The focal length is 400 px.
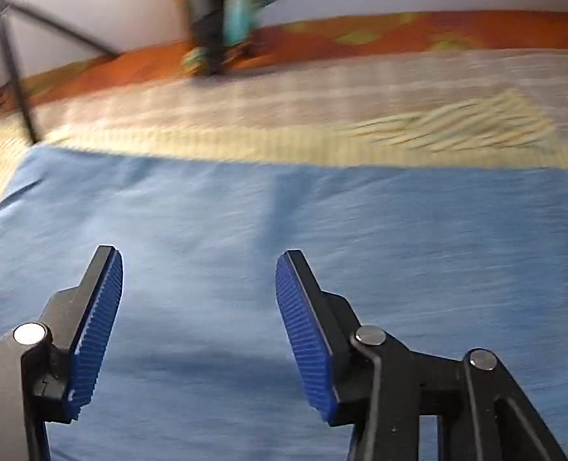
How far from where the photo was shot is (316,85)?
1.228 ft

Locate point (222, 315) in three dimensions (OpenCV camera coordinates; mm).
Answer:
(-38, 55, 250)

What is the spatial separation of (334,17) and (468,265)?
32.4 centimetres

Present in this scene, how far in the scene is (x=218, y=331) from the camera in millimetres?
244

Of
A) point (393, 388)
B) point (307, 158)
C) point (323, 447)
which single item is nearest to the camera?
point (393, 388)

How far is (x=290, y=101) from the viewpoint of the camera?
1.205 feet

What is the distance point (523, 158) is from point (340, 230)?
0.185m

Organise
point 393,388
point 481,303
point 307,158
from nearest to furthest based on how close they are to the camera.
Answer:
point 393,388, point 481,303, point 307,158

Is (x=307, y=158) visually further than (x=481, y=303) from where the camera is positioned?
Yes

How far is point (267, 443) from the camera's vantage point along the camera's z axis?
0.204 m

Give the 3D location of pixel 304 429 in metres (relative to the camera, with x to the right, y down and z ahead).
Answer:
(0.016, 0.110, 0.200)

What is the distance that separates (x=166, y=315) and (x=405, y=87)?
0.297 m

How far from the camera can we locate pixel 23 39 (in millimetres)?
401

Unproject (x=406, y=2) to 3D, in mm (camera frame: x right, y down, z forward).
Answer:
(159, -256, 398)

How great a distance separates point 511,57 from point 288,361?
0.392m

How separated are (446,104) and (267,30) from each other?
0.225m

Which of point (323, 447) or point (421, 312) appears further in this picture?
point (421, 312)

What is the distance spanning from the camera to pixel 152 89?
0.402m

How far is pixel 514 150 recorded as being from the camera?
1.002ft

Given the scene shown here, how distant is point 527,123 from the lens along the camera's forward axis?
317 millimetres

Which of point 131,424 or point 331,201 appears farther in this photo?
point 331,201

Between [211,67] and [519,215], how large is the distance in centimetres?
31.6

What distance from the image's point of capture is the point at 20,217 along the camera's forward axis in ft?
0.939
